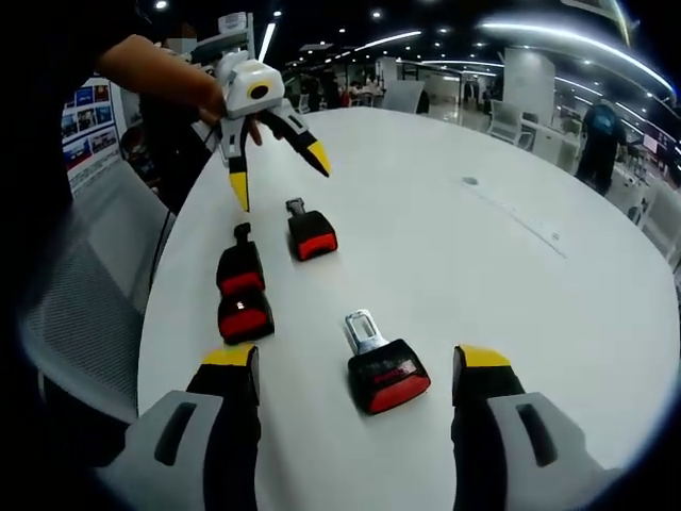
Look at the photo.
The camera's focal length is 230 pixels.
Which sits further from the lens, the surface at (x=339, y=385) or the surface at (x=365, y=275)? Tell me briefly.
The more distant is the surface at (x=365, y=275).
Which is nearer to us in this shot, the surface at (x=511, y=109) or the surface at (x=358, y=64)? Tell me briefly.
Should be the surface at (x=511, y=109).
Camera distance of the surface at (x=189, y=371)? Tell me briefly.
Approximately 15.7 centimeters.
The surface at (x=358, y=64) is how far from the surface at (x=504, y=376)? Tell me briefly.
Around 584.6 centimeters, point to point.
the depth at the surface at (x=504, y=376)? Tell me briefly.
It's roughly 6.2 centimeters from the lens.
